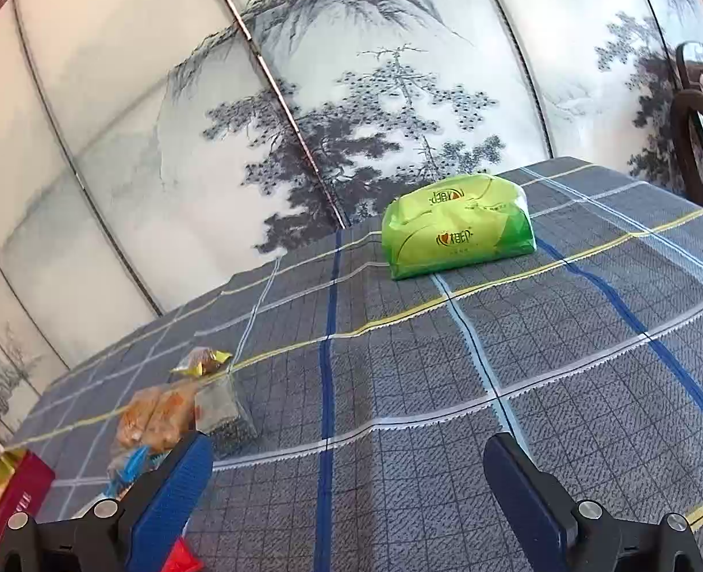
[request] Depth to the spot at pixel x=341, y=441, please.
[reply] 0.191 m.
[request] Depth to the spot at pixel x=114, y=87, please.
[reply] 0.538 m.
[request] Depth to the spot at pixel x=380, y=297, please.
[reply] 0.310 m.
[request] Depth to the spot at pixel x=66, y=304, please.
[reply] 0.766 m.
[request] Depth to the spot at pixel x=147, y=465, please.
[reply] 0.213 m.
